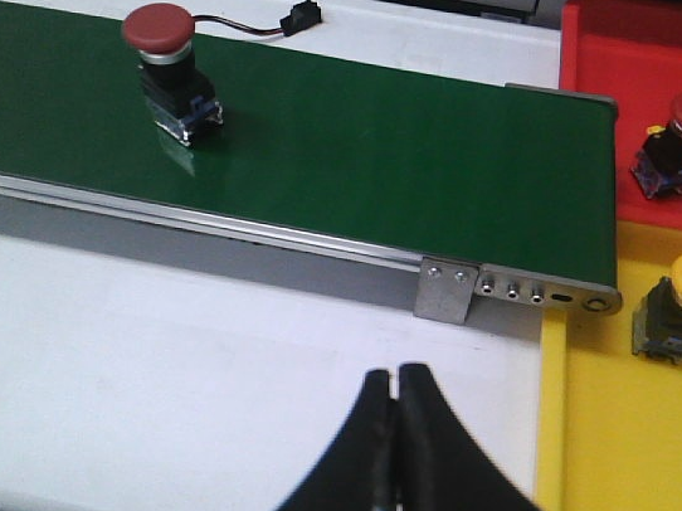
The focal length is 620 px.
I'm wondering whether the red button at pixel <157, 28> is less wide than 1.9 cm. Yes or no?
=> No
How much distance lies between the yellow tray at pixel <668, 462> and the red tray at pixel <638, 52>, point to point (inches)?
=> About 14 in
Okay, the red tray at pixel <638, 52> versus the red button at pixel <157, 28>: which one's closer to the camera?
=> The red button
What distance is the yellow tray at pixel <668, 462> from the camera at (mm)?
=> About 355 mm
